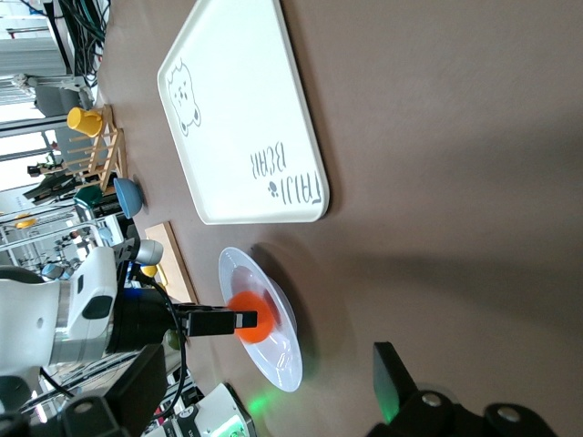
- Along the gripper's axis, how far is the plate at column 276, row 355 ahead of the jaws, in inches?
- 13.4 inches.
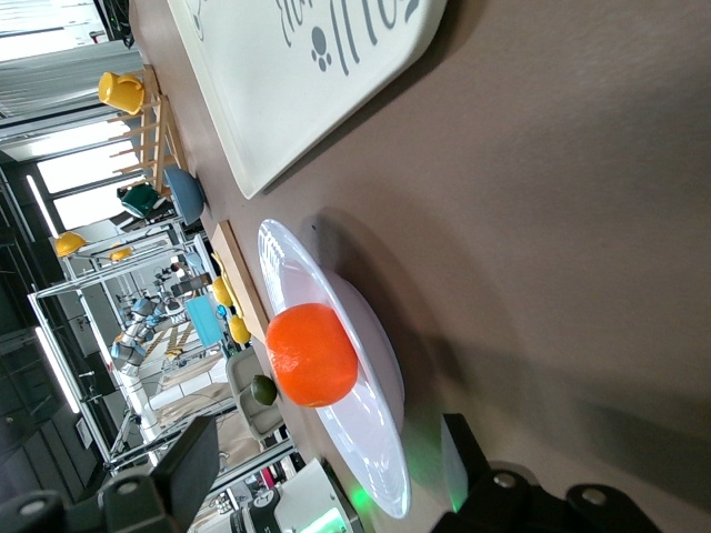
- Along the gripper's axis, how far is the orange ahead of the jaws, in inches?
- 4.5 inches.
